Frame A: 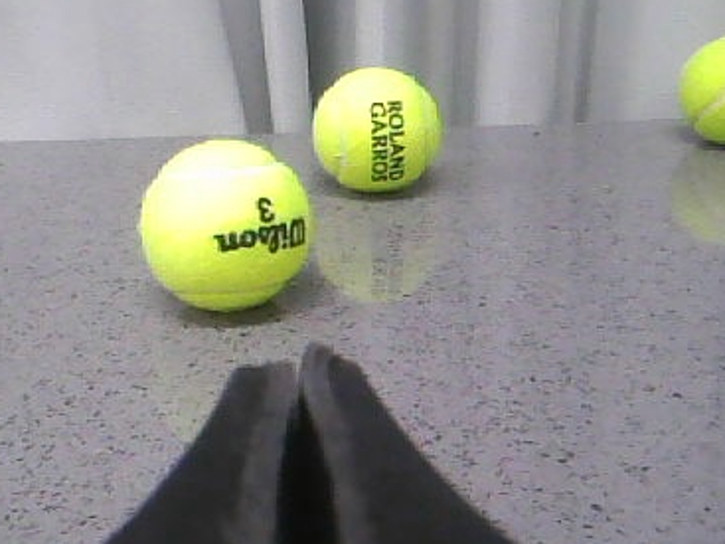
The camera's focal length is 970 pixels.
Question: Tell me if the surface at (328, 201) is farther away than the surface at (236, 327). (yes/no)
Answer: yes

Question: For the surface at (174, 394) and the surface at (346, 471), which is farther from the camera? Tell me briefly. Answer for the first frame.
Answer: Looks like the surface at (174, 394).

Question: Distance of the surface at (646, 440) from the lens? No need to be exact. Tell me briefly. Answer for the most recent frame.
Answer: The depth is 31 cm.

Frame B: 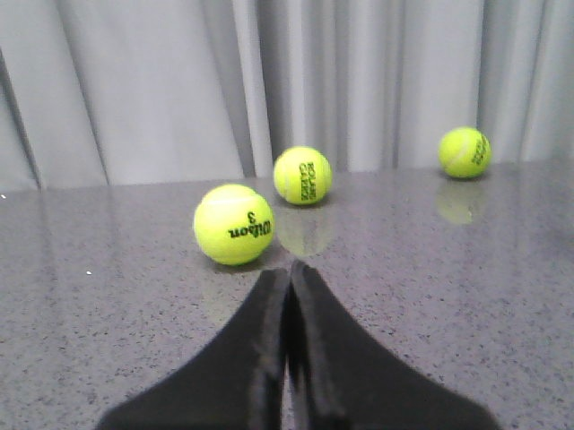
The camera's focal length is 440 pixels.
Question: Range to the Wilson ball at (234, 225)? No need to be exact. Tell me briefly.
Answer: Roughly 35 cm.

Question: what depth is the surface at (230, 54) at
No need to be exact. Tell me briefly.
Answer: Roughly 62 cm.

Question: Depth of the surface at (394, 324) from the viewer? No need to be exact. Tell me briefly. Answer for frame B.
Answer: The depth is 29 cm.

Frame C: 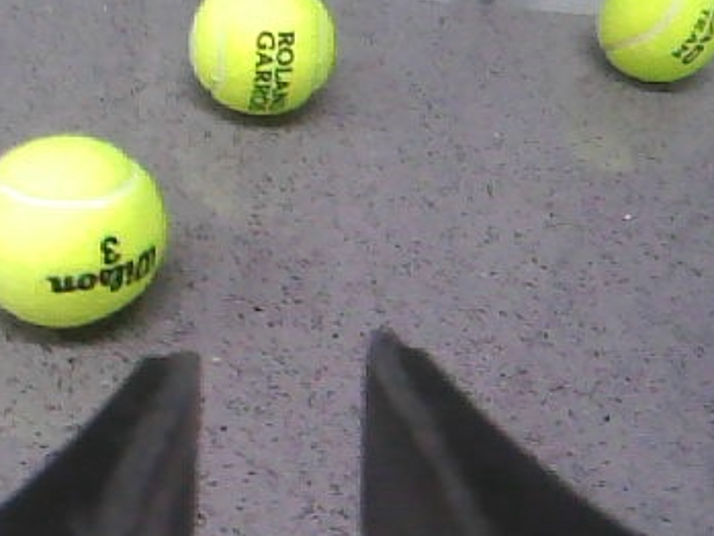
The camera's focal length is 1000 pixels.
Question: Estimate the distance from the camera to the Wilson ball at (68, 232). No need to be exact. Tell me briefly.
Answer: Depth: 32 cm.

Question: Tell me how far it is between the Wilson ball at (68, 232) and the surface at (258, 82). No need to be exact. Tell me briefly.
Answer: Looks like 15 cm.

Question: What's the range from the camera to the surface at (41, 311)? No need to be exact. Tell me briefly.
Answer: Close to 34 cm.

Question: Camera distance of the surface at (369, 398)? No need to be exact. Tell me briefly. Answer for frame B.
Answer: Approximately 6 cm.

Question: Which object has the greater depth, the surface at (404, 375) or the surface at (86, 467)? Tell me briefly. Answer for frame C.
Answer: Probably the surface at (404, 375).

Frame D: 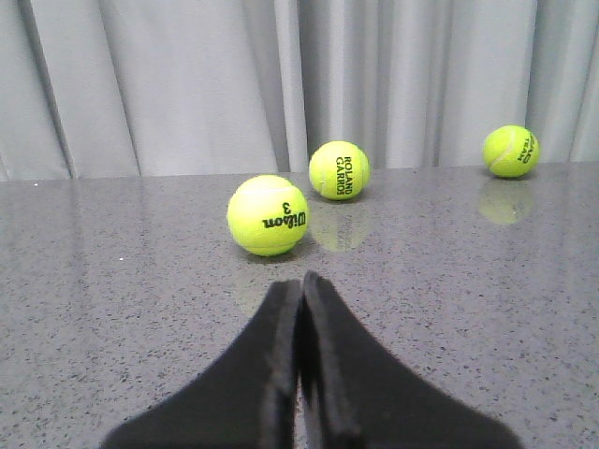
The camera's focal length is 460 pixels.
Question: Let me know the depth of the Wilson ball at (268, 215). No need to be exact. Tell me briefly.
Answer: It's about 36 cm away.

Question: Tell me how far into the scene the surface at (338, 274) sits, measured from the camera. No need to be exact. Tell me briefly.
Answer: The camera is 36 cm from the surface at (338, 274).

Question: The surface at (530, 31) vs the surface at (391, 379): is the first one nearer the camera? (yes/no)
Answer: no

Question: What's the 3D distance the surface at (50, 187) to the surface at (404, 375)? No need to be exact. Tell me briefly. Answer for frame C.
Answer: I get 24 cm.

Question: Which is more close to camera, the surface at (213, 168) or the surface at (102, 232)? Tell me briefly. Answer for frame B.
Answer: That would be the surface at (102, 232).

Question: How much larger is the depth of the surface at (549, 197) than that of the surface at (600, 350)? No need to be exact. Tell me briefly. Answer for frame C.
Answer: 7 cm.

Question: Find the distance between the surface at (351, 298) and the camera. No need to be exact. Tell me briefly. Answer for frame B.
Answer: Estimated at 33 cm.

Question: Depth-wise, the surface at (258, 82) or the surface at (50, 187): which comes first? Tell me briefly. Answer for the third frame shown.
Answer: It looks like the surface at (50, 187) is nearer.

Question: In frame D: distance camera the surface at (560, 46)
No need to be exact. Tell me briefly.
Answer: Roughly 62 cm.

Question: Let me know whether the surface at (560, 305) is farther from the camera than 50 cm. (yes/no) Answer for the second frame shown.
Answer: no

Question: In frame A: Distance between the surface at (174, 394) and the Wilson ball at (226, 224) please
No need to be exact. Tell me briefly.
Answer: Roughly 7 cm in a straight line.

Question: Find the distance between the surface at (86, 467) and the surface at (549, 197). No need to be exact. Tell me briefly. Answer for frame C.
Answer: Straight line: 41 cm.

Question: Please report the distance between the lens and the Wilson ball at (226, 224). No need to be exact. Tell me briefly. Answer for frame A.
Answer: Approximately 36 cm.

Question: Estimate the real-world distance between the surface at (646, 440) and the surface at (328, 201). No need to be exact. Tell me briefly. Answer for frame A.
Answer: Straight line: 26 cm.

